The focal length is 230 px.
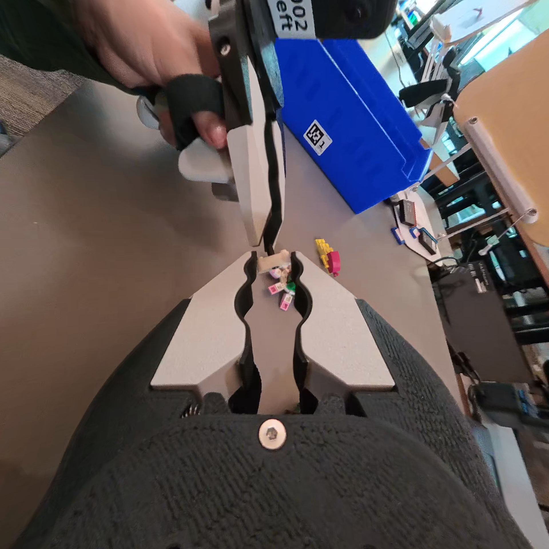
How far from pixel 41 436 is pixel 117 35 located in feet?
0.737

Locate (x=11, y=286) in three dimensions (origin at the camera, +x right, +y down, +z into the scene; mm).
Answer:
(-148, 7, 130)

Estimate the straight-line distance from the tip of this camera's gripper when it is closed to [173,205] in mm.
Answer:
114

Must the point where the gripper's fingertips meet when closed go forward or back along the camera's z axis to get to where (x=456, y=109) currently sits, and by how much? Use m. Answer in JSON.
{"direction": "forward", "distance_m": 0.284}

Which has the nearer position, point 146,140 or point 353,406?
point 353,406

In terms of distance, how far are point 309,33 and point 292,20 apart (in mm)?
14

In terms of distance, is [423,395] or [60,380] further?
[60,380]

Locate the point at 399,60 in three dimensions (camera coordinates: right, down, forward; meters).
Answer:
(0.494, -0.848, 0.913)

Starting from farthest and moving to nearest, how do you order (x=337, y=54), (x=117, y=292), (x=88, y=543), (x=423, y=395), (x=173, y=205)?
(x=337, y=54)
(x=173, y=205)
(x=117, y=292)
(x=423, y=395)
(x=88, y=543)

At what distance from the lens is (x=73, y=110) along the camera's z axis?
18.6 centimetres

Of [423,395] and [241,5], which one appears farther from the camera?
[241,5]

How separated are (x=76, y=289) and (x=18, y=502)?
103mm

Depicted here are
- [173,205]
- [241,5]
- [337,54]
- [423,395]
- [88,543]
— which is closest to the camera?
[88,543]

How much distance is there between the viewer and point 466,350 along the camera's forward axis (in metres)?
0.458

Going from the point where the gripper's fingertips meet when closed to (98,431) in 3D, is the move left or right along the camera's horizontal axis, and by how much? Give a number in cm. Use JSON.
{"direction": "left", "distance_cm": 4.1}

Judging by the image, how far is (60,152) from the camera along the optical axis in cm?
16.9

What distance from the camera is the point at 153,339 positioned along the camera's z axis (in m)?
0.078

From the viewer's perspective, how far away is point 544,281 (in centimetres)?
124.1

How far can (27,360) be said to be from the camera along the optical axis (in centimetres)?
12.3

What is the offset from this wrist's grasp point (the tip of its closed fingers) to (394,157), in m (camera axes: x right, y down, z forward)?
(0.159, -0.142, 0.152)

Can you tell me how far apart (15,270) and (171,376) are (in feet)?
0.460

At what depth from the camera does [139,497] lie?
1.64 inches

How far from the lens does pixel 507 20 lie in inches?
164.38

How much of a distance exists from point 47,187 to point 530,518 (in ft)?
2.339

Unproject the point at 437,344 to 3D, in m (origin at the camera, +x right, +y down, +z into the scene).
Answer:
(0.270, 0.116, 0.383)

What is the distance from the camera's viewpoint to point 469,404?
1.208ft

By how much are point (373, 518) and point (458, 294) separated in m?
0.616
